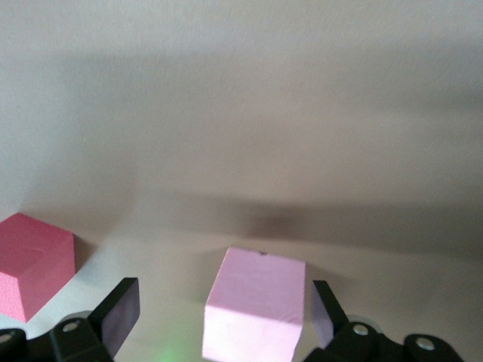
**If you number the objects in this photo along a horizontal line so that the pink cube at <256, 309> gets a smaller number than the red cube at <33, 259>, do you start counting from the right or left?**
right

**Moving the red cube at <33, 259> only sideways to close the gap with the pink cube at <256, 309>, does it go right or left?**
right

